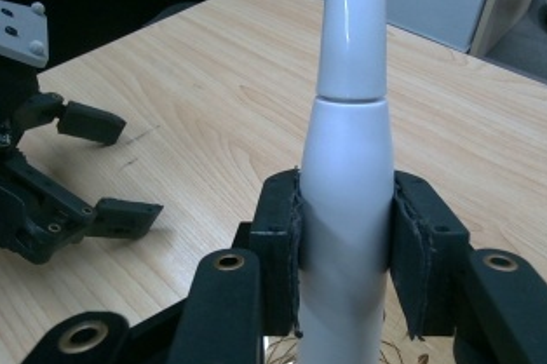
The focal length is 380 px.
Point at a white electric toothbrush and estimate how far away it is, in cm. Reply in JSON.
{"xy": [347, 143], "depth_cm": 8.6}
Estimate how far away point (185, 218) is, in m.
0.25
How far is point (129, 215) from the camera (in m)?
0.22
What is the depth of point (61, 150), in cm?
29.2
